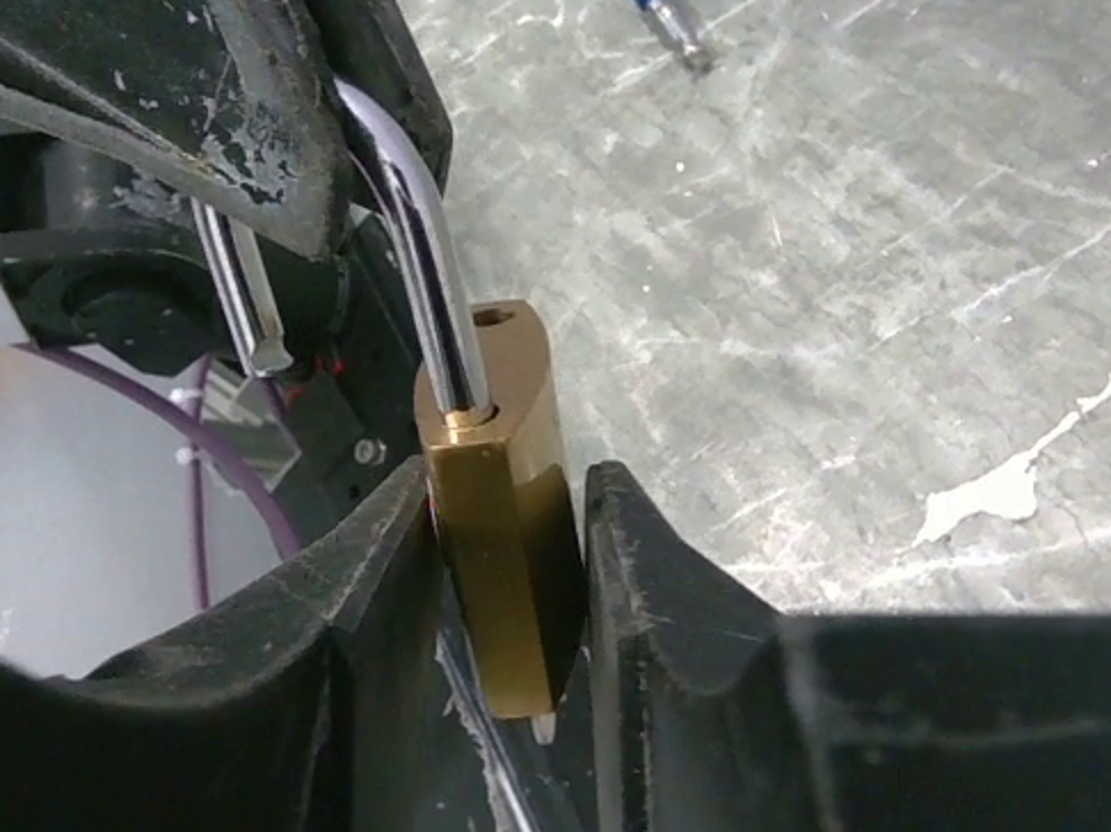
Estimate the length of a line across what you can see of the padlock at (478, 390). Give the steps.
Actual size ≈ 1.7 cm
Endpoints: (417, 404), (549, 375)
Size in the image = √((549 − 417)² + (404 − 375)²) = 135 px
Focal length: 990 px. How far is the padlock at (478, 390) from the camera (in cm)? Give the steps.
Distance = focal length × actual size ÷ size in the image = 990 × 1.7 ÷ 135 = 12.5 cm
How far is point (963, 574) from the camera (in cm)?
27.1
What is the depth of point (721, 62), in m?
0.348
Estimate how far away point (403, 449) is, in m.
0.400
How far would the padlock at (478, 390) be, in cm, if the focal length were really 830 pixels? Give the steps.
Distance = focal length × actual size ÷ size in the image = 830 × 1.7 ÷ 135 = 10.5 cm
